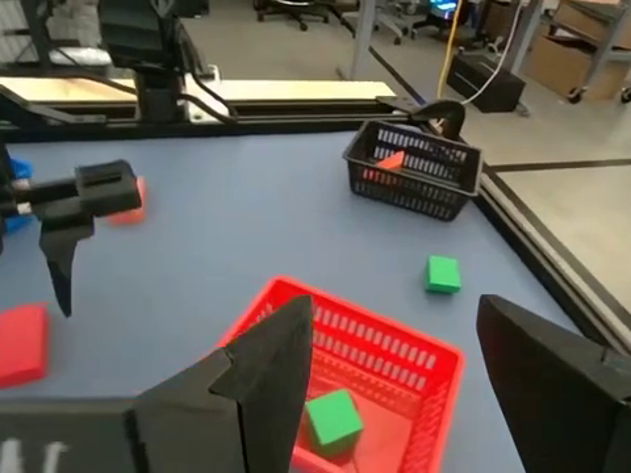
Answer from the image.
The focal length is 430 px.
Q: On a slide of this picture viewed from its reverse side, which way from the red block at 20,326 is the green block at 335,425, left or right?
A: left
Q: Turn this photo upside down. Is the red block at 20,326 then to the left or right of the gripper?
A: right
Q: If you index the photo as a matrix with rows counted from the top, does the green block at 335,425 sit in a later row than the red block at 20,326?
A: yes
